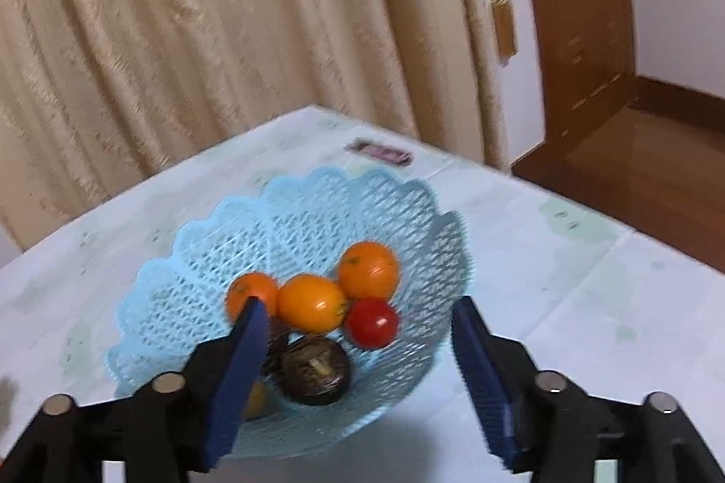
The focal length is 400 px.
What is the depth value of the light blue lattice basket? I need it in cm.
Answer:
29.6 cm
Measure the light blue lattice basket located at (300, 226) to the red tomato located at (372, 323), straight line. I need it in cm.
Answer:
11.5 cm
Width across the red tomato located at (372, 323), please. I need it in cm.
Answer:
2.9 cm
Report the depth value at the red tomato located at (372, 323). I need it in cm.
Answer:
20.4 cm
